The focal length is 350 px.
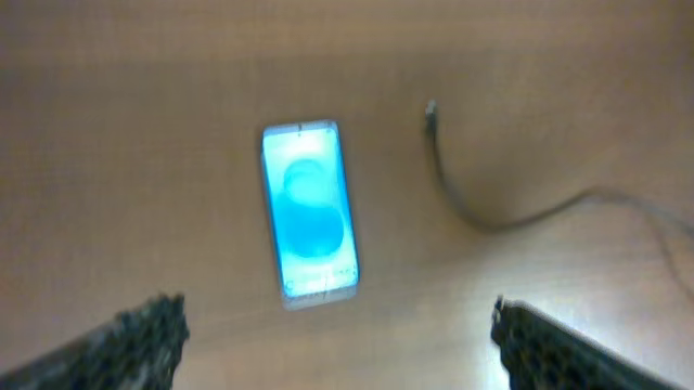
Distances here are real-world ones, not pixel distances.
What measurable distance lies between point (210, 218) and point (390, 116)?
208 mm

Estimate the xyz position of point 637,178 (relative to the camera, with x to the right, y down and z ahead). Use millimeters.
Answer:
(351, -21, 422)

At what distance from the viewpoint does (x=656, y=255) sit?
42.1cm

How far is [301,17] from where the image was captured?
360mm

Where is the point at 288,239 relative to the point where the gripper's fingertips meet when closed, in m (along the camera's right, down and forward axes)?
(-0.056, 0.009, 0.246)

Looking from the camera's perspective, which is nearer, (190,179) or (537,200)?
(190,179)

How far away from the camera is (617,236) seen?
0.41 metres

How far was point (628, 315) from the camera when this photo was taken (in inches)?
16.11

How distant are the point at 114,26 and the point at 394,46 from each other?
0.27 meters

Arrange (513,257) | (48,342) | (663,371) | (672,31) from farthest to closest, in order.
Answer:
(672,31)
(663,371)
(513,257)
(48,342)

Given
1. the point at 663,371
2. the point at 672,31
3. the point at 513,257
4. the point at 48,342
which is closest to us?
the point at 48,342

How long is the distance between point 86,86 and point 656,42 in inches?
25.49

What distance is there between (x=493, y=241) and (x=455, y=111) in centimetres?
14.8

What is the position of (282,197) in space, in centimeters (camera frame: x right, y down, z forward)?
(-6.3, 0.2, 34.2)

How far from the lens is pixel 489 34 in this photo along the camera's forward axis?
1.305 ft

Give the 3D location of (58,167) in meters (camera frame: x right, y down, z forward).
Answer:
(-0.260, -0.025, 0.313)

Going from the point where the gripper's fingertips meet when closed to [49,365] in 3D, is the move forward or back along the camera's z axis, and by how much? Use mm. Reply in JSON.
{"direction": "back", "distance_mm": 37}

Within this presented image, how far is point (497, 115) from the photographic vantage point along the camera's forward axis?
1.291 ft

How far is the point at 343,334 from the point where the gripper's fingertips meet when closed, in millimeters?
275

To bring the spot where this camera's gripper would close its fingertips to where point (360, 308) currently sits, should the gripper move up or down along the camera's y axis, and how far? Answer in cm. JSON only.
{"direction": "down", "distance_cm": 8.0}

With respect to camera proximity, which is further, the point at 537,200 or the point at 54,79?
the point at 537,200

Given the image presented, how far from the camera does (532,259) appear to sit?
39.1 centimetres

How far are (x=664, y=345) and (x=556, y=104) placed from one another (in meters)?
0.32

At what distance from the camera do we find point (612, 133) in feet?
1.38

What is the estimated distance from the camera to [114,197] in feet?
1.05

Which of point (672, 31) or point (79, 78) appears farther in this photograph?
point (672, 31)

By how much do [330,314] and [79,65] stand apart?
33.2 centimetres
